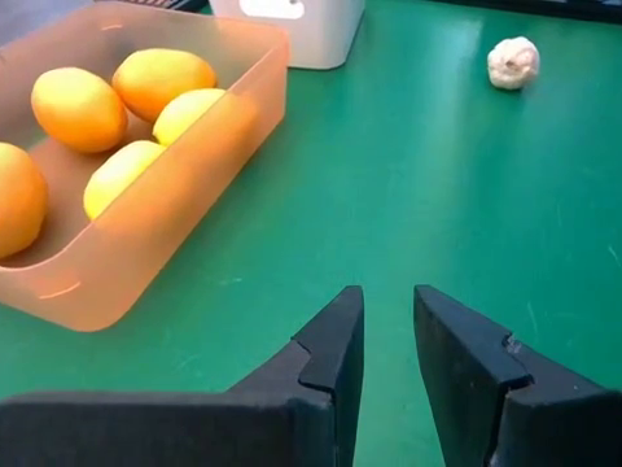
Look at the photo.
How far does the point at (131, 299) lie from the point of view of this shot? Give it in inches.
Estimated at 9.5 inches.
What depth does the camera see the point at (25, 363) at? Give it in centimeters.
It's about 22.6 centimeters away.
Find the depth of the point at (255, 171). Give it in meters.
The depth is 0.319 meters.
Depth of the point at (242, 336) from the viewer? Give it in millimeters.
Around 227 millimeters.
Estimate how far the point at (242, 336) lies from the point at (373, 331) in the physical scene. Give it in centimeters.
Around 7.0 centimeters.
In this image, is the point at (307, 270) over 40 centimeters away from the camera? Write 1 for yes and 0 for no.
0
